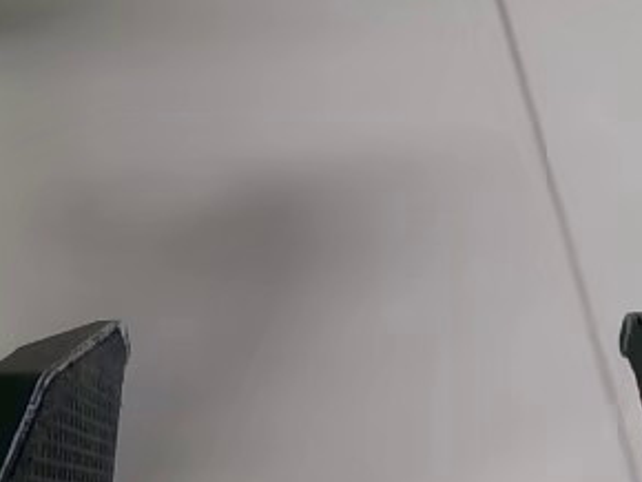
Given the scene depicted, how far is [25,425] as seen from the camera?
2.66 inches

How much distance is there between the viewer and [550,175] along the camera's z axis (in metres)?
0.300

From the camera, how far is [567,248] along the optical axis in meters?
0.299

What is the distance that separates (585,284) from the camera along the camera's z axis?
30.0 centimetres

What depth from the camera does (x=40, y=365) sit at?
0.076 meters

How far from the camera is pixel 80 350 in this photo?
84mm

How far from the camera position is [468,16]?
0.288 m
